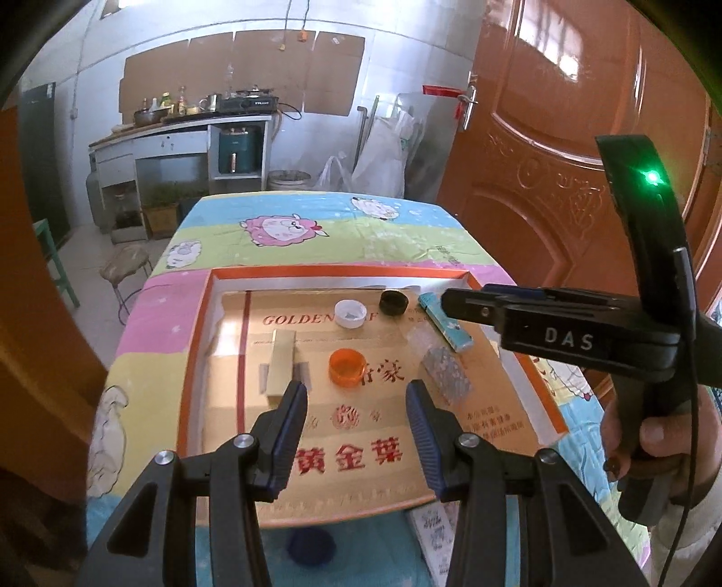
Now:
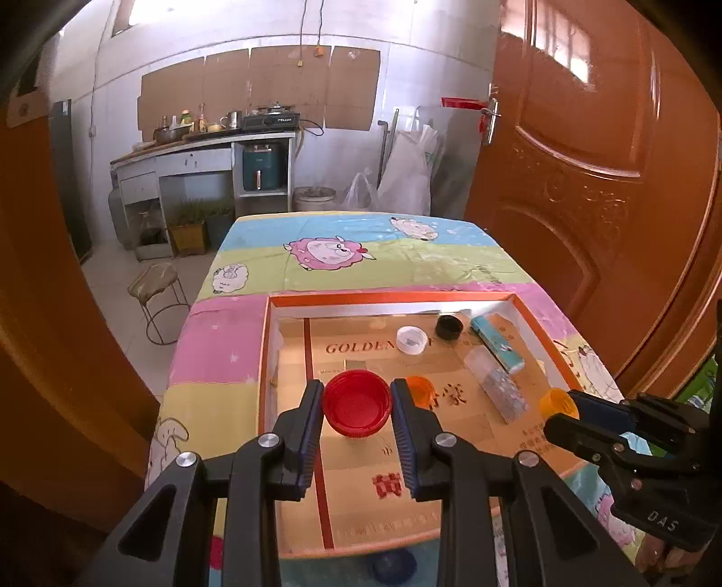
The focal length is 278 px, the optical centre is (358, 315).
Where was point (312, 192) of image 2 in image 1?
[287, 175]
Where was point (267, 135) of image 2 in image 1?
[243, 118]
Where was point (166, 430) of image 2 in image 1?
[109, 398]
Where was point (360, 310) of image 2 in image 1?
[303, 284]
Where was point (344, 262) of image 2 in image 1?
[296, 238]
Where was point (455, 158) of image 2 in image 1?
[432, 144]
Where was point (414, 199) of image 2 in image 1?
[387, 184]
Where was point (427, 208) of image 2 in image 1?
[401, 193]
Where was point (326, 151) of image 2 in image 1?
[303, 135]
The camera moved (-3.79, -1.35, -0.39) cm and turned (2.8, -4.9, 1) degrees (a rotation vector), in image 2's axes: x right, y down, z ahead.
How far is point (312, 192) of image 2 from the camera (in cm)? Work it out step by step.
In image 1: (287, 175)
Lens distortion: too large to triangulate
Depth ≈ 173.5 cm
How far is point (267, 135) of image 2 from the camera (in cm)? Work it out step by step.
In image 1: (243, 118)
Lens distortion: too large to triangulate
Depth ≈ 116.4 cm
